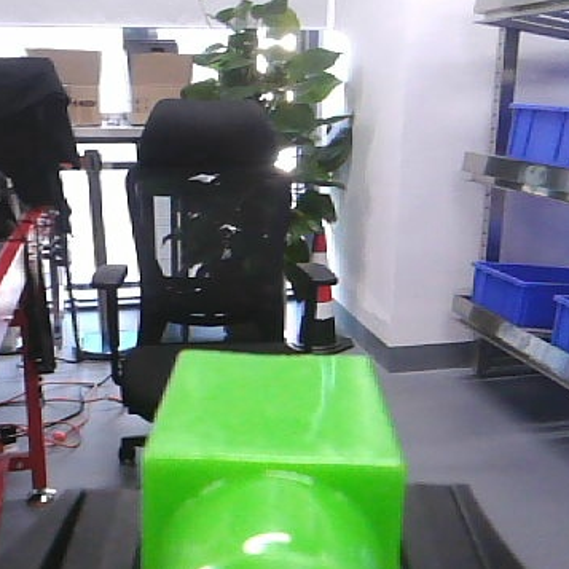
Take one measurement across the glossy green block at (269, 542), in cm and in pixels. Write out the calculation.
Actual span ≈ 3.0 cm
Opposite edges: (143, 540), (399, 545)
Span in pixels = √((399 - 143)² + (545 - 540)²) = 256 px
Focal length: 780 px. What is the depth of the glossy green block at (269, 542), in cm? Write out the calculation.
Depth = focal length × actual span / span in pixels = 780 × 3.0 / 256 = 9.1 cm
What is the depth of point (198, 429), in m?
0.095
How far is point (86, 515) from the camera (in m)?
0.106
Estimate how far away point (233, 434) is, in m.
0.095
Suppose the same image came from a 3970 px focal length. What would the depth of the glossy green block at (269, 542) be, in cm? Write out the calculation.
Depth = focal length × actual span / span in pixels = 3970 × 3.0 / 256 = 46.5 cm
